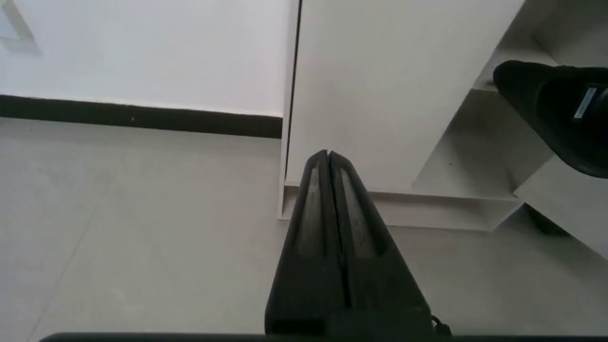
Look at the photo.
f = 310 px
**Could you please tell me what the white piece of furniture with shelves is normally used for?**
Storing things

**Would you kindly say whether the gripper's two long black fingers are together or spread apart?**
Together

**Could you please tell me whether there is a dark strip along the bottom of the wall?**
Yes, there is

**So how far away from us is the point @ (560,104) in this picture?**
36.0 centimetres.

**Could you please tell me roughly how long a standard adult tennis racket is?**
About 69 cm (27 inches)

